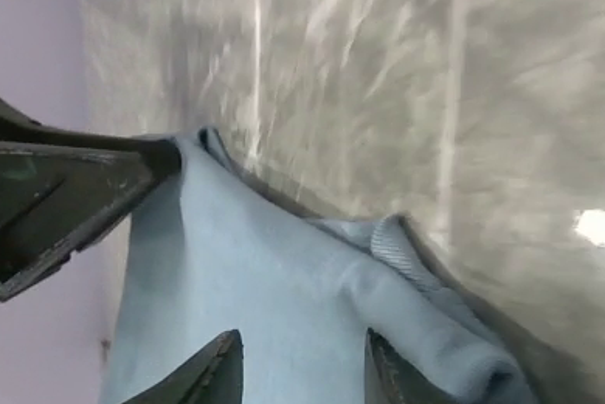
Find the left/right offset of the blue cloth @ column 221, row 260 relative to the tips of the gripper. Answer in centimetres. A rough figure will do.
Left 3 centimetres.
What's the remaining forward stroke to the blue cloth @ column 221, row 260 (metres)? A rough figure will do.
0.07 metres.
